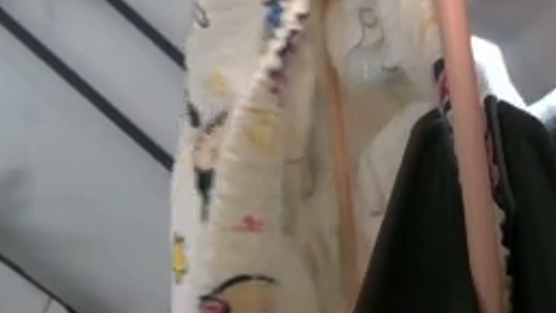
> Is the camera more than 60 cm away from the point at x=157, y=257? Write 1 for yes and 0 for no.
1
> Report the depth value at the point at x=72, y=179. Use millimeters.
~1128 mm.
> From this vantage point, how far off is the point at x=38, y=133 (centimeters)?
~113.1 cm.
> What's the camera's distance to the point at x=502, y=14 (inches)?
~46.4 in.
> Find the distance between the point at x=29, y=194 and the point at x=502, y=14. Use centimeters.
~81.2 cm.
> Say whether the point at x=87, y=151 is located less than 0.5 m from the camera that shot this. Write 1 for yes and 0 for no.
0
